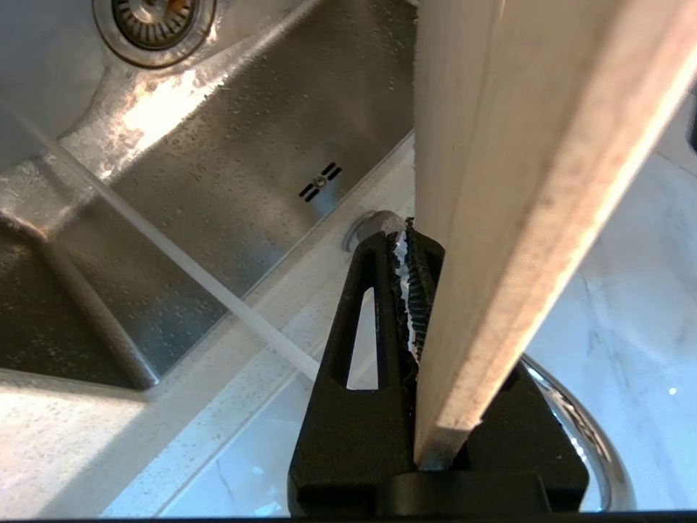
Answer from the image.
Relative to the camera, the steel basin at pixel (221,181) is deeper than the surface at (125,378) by 8.0 cm.
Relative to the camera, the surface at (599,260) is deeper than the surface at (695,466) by 8.3 cm.
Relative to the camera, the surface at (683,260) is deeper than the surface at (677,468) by 7.0 cm.
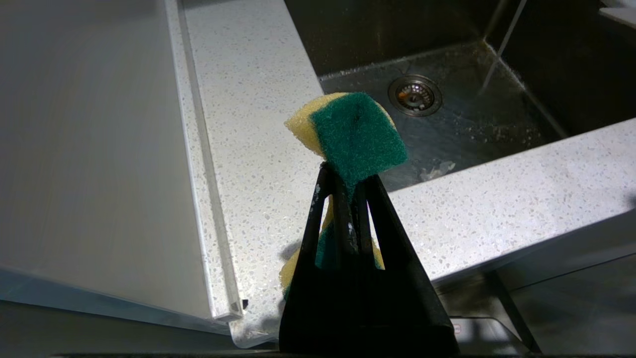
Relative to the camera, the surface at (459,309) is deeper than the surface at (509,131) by 40.8 cm.
